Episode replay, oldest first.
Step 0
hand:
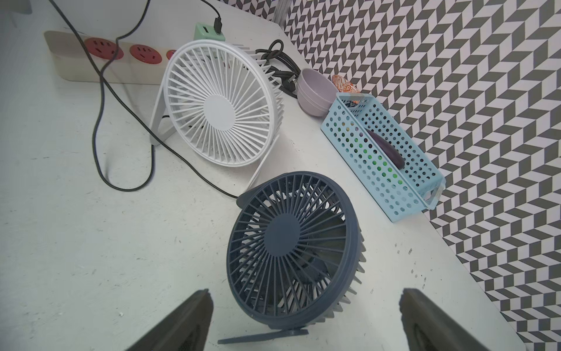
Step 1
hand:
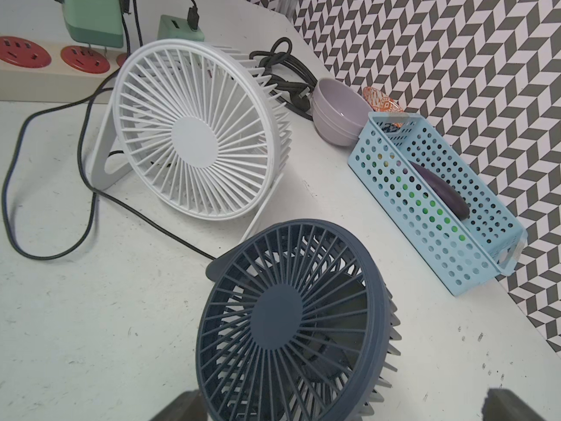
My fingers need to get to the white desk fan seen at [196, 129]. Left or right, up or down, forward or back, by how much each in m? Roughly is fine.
left by 0.10, up by 0.05, forward by 0.17
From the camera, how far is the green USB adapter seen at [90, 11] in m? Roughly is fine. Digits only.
0.26
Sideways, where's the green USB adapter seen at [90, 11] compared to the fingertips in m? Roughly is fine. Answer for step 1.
left by 0.22
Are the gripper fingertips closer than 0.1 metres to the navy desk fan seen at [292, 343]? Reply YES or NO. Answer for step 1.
YES
